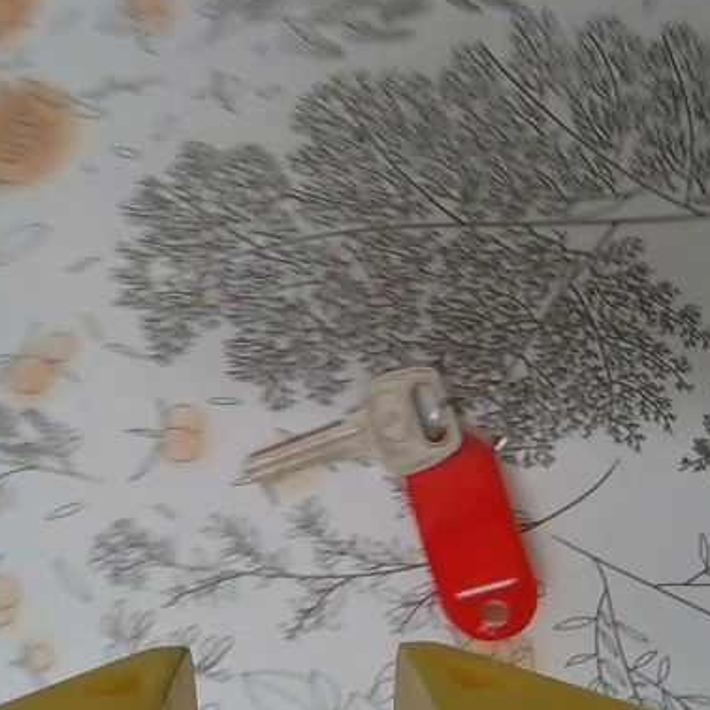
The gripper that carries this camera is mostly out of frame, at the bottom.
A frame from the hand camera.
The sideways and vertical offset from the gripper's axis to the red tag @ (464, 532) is 4.0 cm right and 2.6 cm down.
